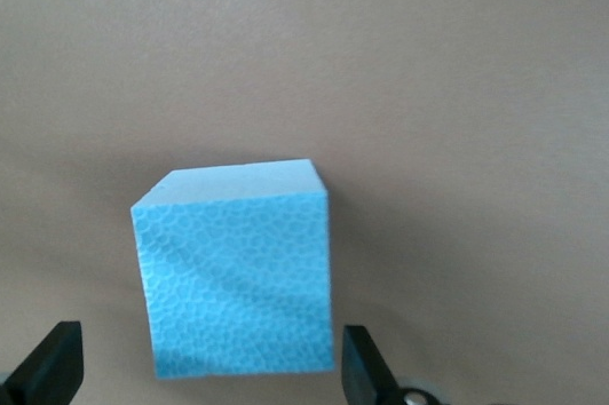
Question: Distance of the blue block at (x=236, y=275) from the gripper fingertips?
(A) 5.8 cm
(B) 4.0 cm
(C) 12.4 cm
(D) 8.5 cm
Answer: B

